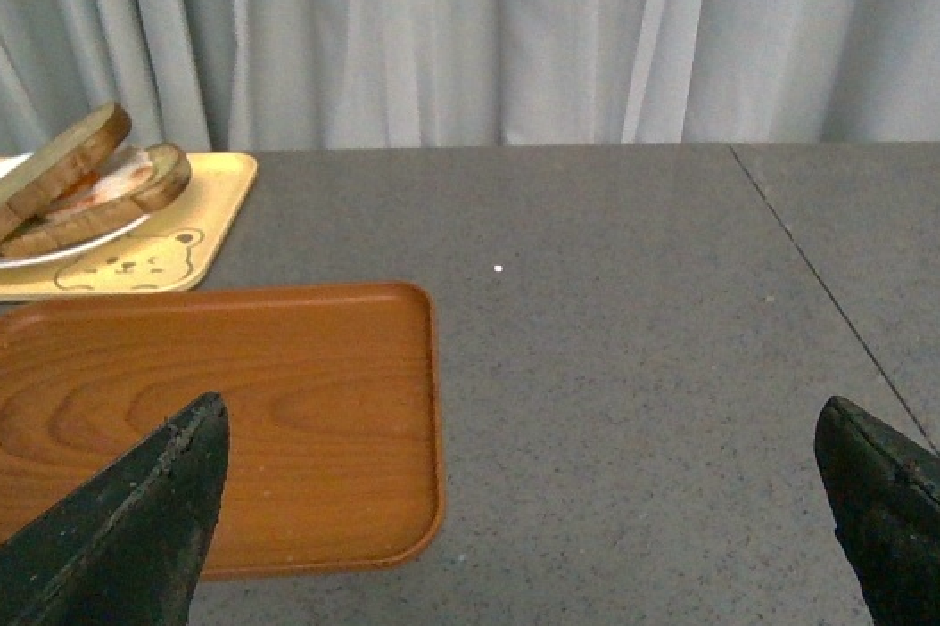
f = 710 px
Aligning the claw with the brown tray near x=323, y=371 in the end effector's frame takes 9.8 centimetres left and 22.0 centimetres down.
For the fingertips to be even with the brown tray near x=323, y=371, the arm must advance 27.8 centimetres.
